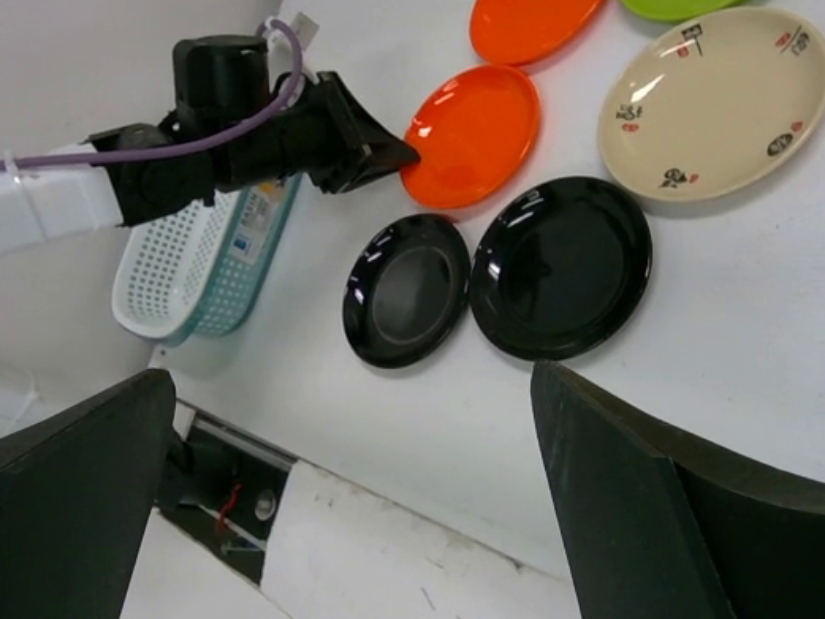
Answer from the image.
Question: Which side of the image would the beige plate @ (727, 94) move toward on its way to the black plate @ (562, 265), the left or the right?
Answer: Left

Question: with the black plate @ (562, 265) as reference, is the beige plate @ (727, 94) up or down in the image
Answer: Up

